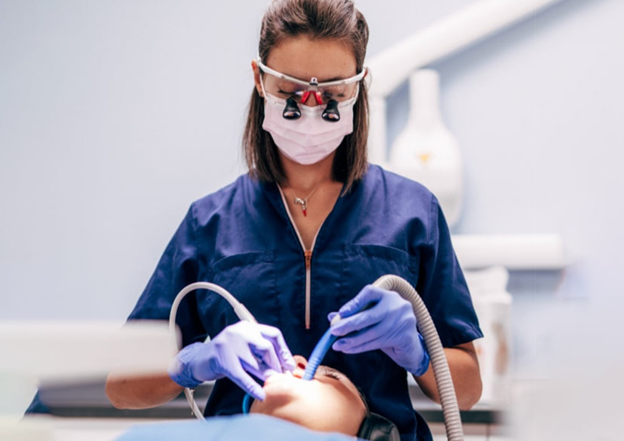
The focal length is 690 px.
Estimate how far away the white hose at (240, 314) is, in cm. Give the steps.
Opposite edges: (243, 305), (189, 407)
Physical span ≈ 21.8 cm
Apparent span = sqrt((243 - 189)^2 + (407 - 305)^2) = 115 px
Depth = focal length * physical span / apparent span = 690 * 21.8 / 115 = 130.8 cm
